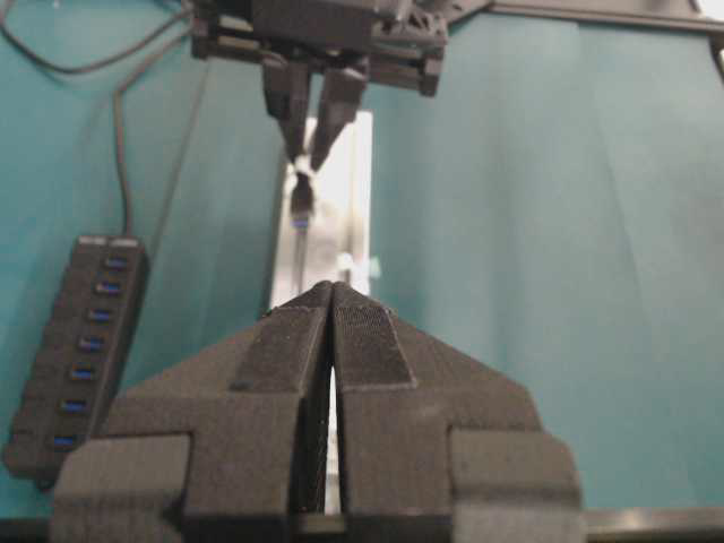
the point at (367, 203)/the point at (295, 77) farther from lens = The point at (367, 203).
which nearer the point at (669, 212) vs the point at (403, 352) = The point at (403, 352).
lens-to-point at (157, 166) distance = 55.1 cm.
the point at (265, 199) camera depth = 53.5 cm.
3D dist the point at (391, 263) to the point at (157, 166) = 19.7 cm.
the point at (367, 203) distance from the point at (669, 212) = 23.8 cm.
